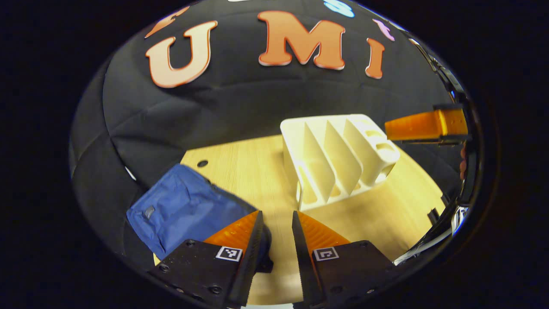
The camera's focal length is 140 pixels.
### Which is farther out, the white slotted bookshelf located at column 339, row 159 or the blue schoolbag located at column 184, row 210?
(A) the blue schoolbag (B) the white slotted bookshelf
(B) the white slotted bookshelf

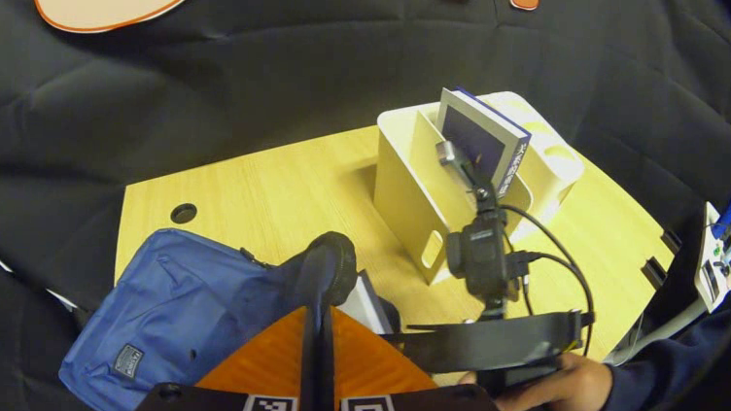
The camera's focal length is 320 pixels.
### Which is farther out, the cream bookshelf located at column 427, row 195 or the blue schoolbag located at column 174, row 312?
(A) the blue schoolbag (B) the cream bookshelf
(B) the cream bookshelf

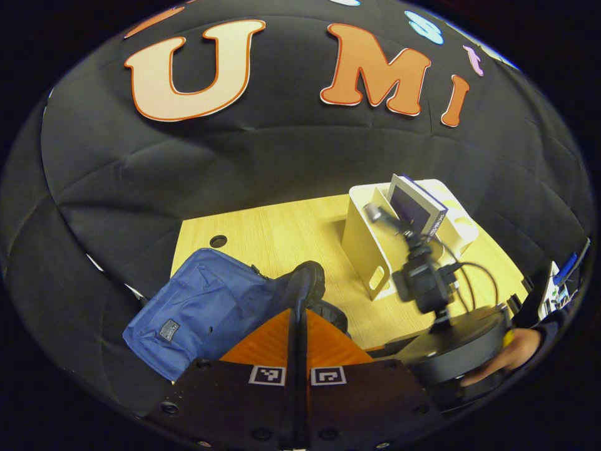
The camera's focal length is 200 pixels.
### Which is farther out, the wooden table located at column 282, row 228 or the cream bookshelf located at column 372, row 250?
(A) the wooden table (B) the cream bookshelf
(A) the wooden table

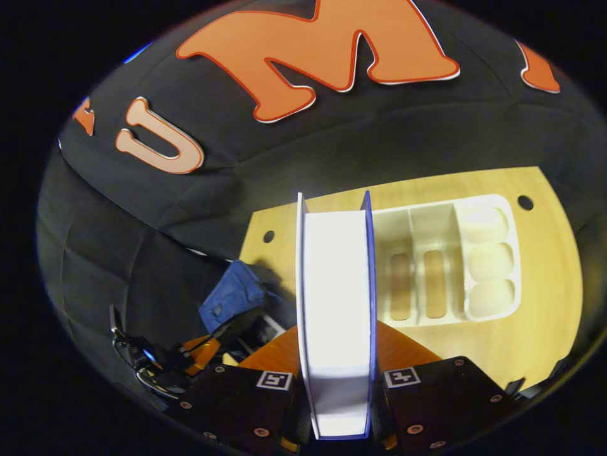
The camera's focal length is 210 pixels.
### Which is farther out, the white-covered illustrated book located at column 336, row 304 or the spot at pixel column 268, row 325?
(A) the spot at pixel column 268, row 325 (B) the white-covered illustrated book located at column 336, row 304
(A) the spot at pixel column 268, row 325

